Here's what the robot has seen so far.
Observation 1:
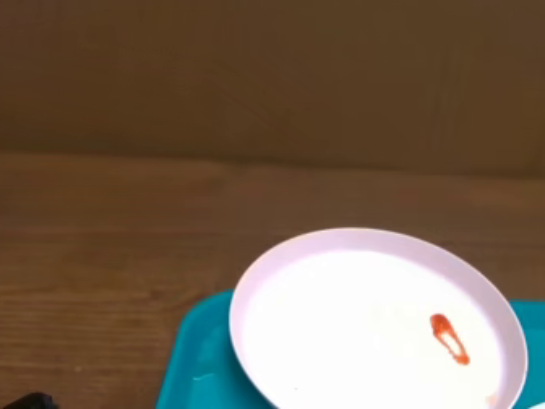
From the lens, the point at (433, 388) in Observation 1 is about 30.6 centimetres away.
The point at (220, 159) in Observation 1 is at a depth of 61.7 centimetres.
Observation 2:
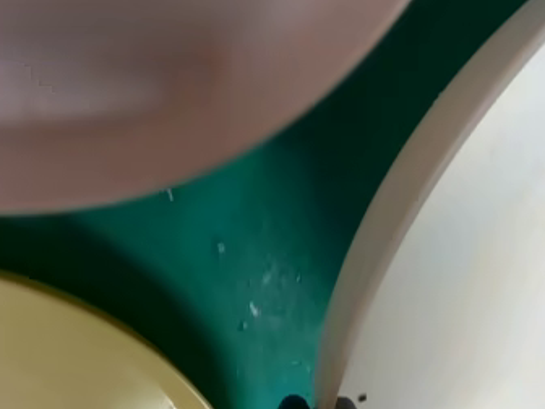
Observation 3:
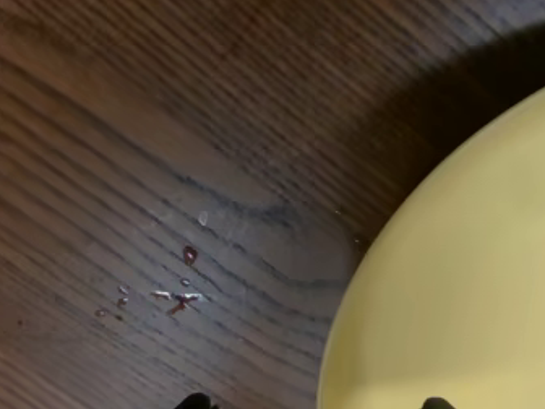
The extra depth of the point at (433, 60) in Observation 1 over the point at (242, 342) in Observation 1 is 24.0 centimetres.
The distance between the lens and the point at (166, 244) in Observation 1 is 45.3 centimetres.
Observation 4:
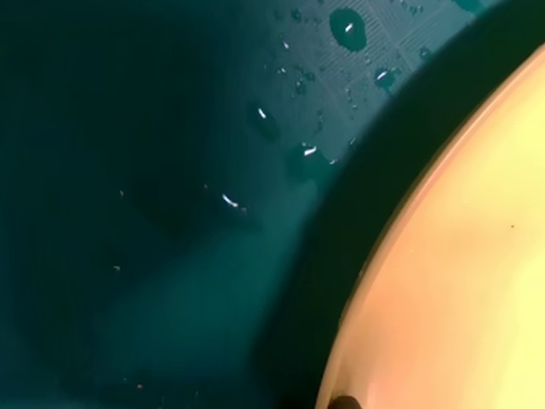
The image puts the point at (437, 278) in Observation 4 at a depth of 9.4 centimetres.
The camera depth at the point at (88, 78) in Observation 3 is 16.4 centimetres.
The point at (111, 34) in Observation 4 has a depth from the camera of 7.8 centimetres.
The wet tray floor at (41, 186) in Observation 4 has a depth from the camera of 8.3 centimetres.
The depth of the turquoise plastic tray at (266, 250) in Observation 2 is 14.3 centimetres.
